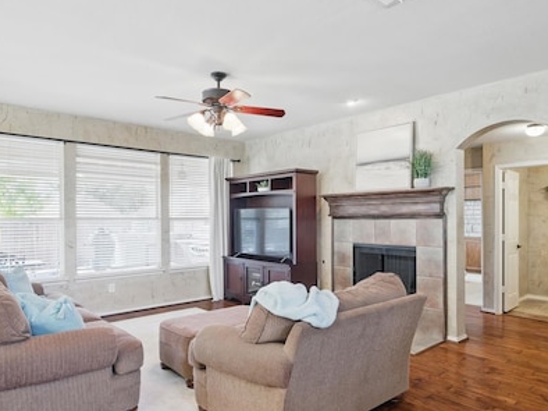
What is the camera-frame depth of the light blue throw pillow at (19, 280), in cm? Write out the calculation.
Edge pixels: (1, 272), (33, 292)
Actual span parallel to the image plane: about 36.4 cm
Apparent span = sqrt((33 - 1)^2 + (292 - 272)^2) = 38 px
Focal length: about 410 px
Distance = focal length * actual span / apparent span = 410 * 36.4 / 38 = 392.7 cm
